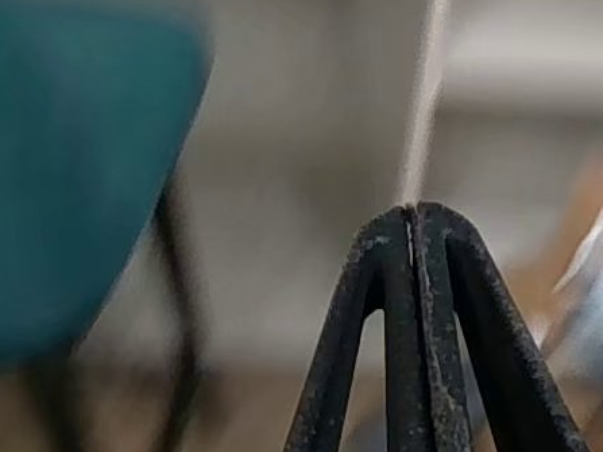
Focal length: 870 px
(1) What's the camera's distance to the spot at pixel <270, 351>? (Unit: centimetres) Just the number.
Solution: 125.5
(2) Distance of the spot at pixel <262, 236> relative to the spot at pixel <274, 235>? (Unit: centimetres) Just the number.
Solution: 2.0
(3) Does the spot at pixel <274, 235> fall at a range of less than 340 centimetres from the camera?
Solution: yes
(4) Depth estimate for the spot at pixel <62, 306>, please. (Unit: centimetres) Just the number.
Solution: 50.9
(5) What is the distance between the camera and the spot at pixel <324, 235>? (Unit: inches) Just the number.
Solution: 57.1
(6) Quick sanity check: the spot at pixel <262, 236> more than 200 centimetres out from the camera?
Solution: no
